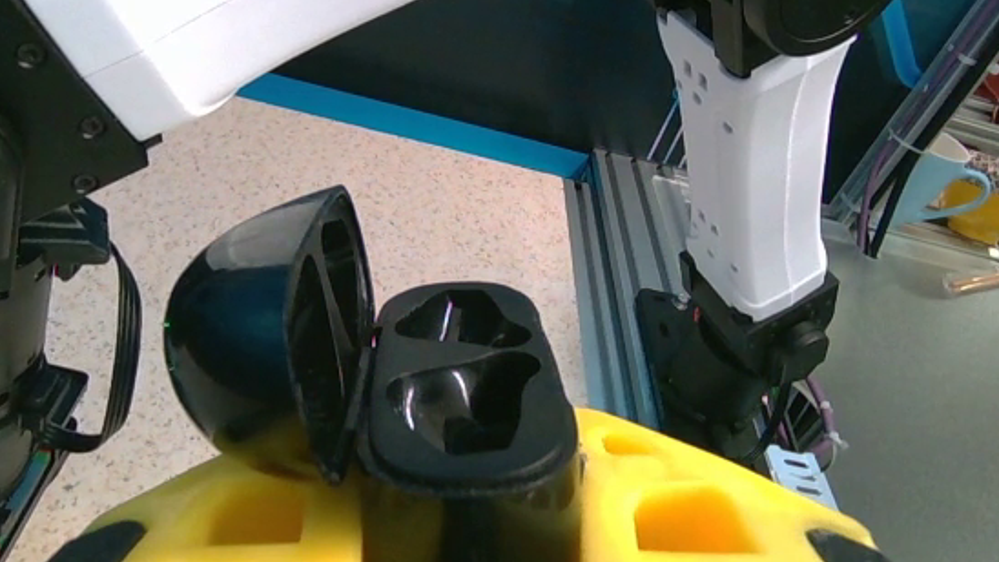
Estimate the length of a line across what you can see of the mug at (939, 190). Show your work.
True span ≈ 8.6 cm
Edges: (909, 221), (968, 162)
Apparent span = √((968 − 909)² + (221 − 162)²) = 83 px
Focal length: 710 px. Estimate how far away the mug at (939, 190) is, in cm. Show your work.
Depth = focal length × true span ÷ apparent span = 710 × 8.6 ÷ 83 = 73.6 cm
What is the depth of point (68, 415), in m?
0.269
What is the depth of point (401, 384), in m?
0.070
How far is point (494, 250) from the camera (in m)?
0.587
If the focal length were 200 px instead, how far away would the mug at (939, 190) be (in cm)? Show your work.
Depth = focal length × true span ÷ apparent span = 200 × 8.6 ÷ 83 = 20.7 cm
